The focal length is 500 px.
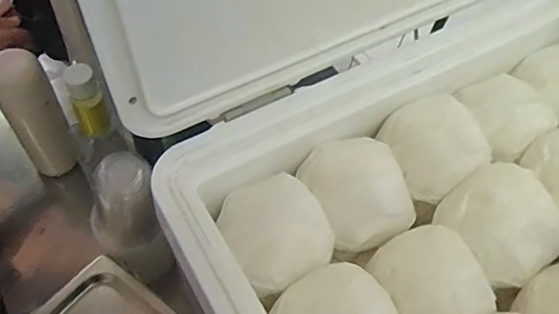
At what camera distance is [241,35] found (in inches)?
15.96

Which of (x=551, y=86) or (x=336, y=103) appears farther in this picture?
(x=551, y=86)

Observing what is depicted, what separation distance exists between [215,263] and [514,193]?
23.4 cm

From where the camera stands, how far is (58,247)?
2.331 feet

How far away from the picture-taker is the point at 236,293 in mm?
309

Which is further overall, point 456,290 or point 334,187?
point 334,187

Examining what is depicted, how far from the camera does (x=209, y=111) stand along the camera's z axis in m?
0.369

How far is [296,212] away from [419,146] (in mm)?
126

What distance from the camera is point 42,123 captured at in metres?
0.605

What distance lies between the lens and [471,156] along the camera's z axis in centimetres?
41.5

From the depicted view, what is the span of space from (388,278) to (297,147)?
0.119m

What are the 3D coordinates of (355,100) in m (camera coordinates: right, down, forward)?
(0.062, -0.046, 0.415)

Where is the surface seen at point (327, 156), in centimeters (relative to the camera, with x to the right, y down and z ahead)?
(3.7, -0.1, 39.7)

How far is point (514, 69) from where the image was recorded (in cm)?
50.4

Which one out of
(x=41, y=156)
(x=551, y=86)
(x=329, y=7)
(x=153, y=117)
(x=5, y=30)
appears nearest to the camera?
(x=153, y=117)

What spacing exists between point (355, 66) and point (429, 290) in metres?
0.180

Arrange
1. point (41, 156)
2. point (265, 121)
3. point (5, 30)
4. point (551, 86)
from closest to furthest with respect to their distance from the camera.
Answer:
point (265, 121), point (551, 86), point (5, 30), point (41, 156)

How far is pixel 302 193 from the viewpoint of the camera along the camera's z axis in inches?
14.87

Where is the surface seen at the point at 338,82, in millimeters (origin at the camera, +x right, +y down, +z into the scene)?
(47, -61, 409)

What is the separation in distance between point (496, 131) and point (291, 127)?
0.187 metres

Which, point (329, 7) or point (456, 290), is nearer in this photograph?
point (456, 290)

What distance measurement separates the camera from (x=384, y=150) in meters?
0.421

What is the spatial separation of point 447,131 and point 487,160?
0.135ft
